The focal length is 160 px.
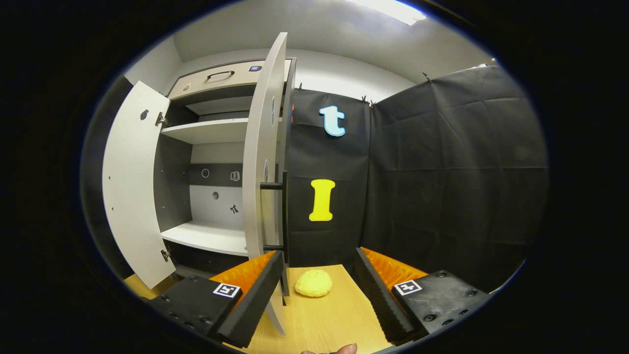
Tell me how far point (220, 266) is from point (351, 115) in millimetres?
1474

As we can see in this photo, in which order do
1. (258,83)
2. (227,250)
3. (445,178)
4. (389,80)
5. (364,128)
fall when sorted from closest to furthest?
(258,83) < (227,250) < (445,178) < (364,128) < (389,80)

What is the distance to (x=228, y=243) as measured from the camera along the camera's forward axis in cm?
46.3

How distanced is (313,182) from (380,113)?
85.3cm

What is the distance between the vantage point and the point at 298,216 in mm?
1064

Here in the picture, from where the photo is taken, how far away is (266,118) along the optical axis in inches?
7.89

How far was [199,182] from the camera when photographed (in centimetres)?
65.4

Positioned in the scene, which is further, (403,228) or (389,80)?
(389,80)

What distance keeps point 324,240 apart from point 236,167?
33.33 inches

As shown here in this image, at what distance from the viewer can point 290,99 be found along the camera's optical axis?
429mm

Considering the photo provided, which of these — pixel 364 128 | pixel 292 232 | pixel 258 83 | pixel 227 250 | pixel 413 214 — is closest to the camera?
pixel 258 83

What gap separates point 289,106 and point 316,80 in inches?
42.50

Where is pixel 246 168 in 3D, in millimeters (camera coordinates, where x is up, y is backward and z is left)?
(15, -162, 76)

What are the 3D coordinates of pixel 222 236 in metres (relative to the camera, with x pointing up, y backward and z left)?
(-0.257, -0.525, 0.380)

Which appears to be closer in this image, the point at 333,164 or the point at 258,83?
the point at 258,83

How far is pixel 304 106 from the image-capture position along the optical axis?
1.088 metres

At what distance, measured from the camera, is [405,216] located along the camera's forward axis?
0.842 metres

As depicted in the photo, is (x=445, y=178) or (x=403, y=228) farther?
(x=403, y=228)

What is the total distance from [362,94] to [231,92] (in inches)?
50.96

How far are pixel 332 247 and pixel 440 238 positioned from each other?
0.797 meters

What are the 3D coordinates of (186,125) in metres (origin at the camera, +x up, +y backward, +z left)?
(0.219, -0.377, 0.448)

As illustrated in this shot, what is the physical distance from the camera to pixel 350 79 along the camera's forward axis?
50.26 inches

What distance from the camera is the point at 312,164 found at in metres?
1.091
